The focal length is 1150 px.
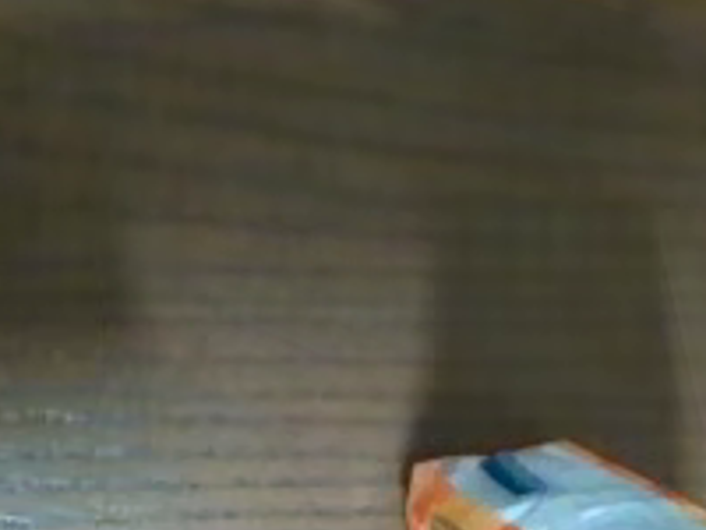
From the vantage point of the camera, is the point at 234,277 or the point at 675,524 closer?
the point at 675,524

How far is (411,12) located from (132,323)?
0.05 m

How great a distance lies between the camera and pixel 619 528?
117 mm

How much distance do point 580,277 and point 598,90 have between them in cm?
2.5

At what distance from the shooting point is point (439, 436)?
0.15 m

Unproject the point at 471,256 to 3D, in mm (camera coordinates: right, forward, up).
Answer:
(16, 149, 1)

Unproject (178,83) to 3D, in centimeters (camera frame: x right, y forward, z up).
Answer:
(-2.0, 13.5, 2.0)

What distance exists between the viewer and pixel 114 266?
0.439 feet

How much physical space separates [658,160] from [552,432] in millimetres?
40

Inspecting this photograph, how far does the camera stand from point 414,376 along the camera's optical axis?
147mm

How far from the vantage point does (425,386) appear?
0.15m

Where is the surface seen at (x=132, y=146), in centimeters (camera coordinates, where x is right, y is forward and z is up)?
(-2.5, 13.3, 1.3)

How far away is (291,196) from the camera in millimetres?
140

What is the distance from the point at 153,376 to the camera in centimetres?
13.6

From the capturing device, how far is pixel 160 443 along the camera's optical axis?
13.7 cm

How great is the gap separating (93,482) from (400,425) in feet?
0.13

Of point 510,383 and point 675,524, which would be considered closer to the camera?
point 675,524

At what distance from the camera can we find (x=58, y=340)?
0.434ft

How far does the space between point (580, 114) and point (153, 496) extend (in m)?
0.07
